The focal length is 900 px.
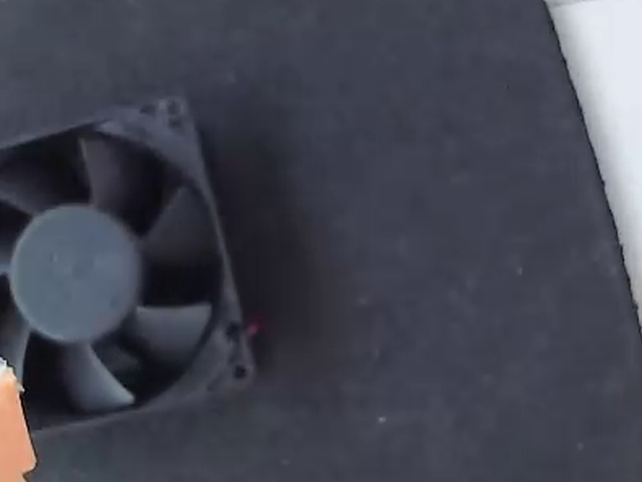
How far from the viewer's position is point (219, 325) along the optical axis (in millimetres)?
261

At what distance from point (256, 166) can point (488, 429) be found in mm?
118

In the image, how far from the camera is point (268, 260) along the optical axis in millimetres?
294

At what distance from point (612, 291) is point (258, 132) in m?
0.134

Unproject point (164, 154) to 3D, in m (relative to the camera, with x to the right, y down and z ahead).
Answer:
(-0.048, -0.026, 0.269)

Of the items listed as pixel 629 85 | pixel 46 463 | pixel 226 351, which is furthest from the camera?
pixel 629 85

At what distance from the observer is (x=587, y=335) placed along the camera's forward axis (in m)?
0.298

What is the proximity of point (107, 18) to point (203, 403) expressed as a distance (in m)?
0.138

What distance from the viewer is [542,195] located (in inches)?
11.89

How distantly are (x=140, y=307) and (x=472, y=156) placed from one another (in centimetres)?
12.3

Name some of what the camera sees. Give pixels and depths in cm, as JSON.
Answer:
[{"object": "black mat", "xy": [423, 41], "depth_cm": 30.6}, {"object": "cooling fan", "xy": [86, 271], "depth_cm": 25.9}]

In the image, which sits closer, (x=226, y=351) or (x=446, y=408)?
(x=226, y=351)

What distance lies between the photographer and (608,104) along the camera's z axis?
0.314 m

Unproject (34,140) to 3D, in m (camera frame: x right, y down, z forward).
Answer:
(-0.089, -0.031, 0.264)

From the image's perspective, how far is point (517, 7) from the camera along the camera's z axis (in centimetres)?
30.9

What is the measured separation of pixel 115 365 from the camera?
0.853 ft

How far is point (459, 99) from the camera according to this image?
11.97 inches
